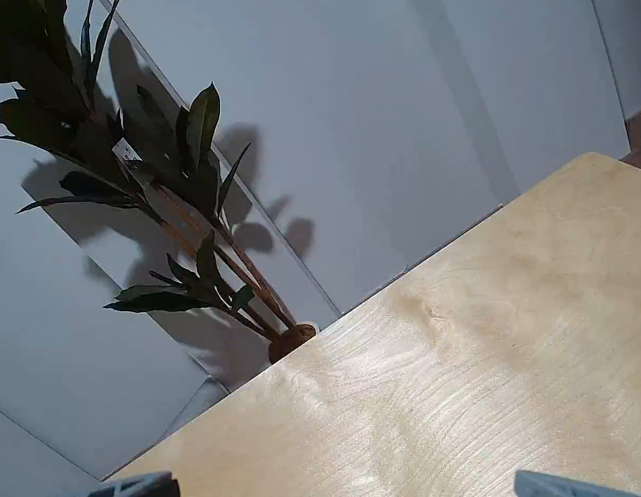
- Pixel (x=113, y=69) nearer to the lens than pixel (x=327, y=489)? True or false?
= False
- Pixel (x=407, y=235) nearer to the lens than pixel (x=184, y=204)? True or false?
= False
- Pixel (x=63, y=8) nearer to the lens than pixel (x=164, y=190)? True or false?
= True
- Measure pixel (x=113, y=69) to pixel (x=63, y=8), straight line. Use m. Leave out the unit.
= 0.26
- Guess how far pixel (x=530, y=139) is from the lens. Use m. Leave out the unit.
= 1.76
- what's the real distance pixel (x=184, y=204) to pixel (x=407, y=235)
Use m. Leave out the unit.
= 0.89
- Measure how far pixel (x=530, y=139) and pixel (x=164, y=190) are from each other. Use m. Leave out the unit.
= 1.22
